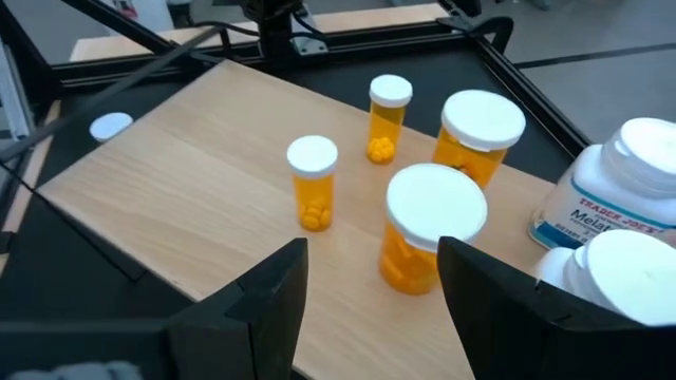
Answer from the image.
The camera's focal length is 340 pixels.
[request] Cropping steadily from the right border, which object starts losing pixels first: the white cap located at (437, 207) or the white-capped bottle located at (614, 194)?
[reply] the white-capped bottle
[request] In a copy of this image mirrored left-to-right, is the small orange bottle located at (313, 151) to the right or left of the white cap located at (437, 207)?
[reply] right
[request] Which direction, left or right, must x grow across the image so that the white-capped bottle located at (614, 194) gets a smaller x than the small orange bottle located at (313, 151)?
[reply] left
